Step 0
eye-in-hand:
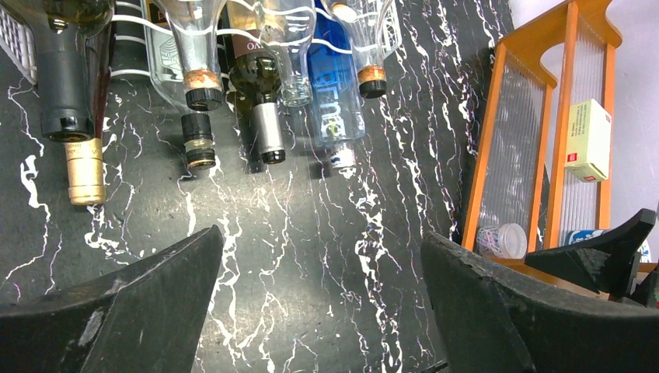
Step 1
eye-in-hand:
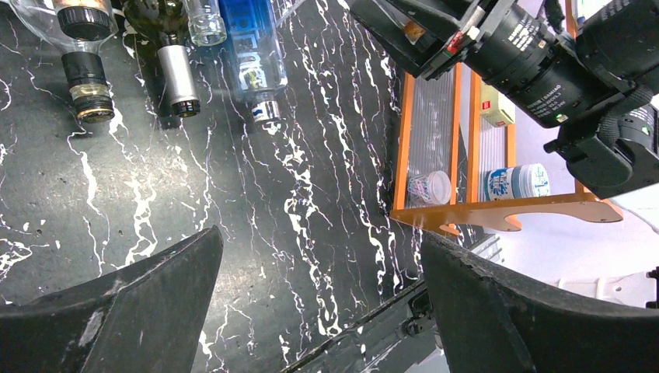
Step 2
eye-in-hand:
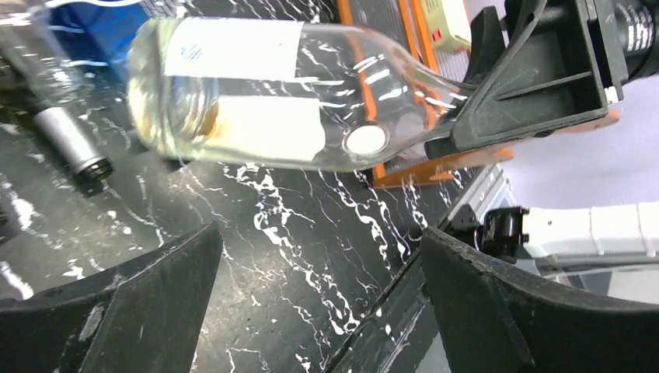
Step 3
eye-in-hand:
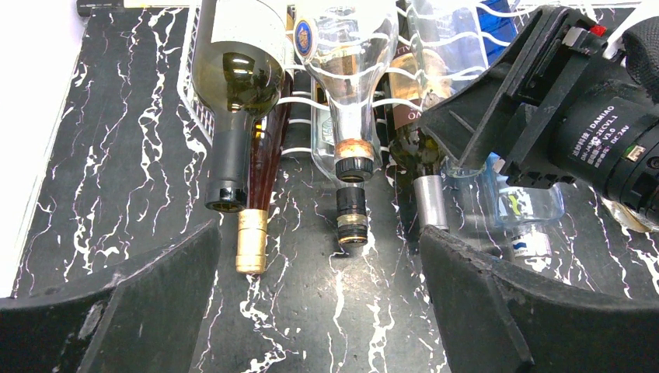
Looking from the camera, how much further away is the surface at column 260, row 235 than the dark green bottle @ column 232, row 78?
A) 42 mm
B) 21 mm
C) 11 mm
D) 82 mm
D)

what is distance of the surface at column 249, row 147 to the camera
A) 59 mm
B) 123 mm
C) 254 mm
C)

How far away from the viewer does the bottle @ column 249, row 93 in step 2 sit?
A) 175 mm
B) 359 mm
A)

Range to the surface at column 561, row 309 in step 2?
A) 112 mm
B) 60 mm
B)

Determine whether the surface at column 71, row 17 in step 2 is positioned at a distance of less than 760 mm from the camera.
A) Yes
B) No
A)

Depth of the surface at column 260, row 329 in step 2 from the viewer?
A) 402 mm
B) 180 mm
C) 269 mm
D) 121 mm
A)

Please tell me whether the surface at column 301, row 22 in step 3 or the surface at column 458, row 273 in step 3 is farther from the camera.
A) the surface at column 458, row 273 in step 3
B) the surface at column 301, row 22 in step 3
B)

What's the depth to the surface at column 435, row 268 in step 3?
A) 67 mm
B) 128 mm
B)

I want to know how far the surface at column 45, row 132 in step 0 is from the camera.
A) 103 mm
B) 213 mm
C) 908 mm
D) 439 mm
B)

